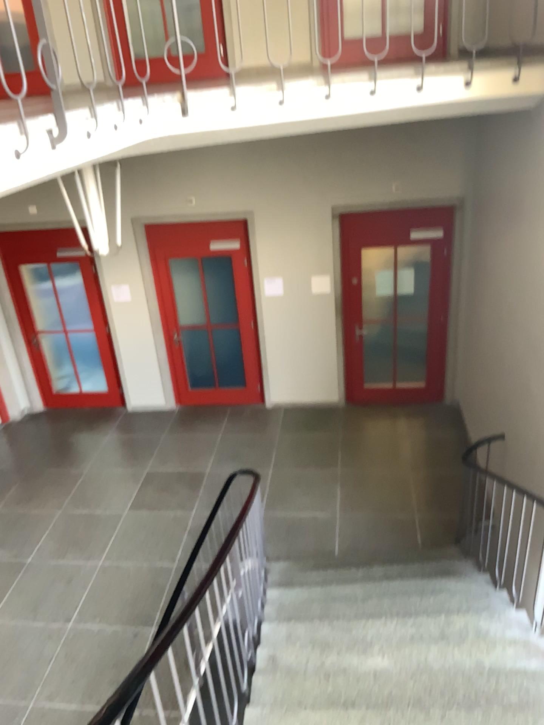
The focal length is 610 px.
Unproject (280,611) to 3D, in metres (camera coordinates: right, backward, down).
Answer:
(0.05, -4.06, 1.67)

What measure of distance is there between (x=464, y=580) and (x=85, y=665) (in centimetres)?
280

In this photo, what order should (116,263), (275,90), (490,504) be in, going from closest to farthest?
(275,90) < (490,504) < (116,263)

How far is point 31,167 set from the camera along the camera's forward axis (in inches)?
94.8

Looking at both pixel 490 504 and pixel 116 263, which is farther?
pixel 116 263

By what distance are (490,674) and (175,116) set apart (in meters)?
3.37

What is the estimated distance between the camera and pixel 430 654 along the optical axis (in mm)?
3354

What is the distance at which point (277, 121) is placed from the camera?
3.62 metres

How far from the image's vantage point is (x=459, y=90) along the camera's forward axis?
3.74 meters

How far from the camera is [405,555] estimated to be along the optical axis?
16.4 ft

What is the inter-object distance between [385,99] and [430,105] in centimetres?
29

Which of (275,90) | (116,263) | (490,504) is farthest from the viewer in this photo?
(116,263)

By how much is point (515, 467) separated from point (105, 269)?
344 centimetres

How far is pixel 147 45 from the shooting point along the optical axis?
3.20m

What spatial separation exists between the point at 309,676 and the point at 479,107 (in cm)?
344

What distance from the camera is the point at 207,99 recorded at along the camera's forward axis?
11.5 feet

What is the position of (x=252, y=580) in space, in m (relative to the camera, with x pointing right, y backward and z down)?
(-0.11, -3.25, 1.17)

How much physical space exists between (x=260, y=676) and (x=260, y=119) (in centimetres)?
308

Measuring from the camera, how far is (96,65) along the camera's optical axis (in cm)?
274

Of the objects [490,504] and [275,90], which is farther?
[490,504]

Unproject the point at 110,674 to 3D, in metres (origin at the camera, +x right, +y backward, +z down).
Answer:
(-1.16, -4.37, 2.24)

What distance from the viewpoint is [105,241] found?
434cm
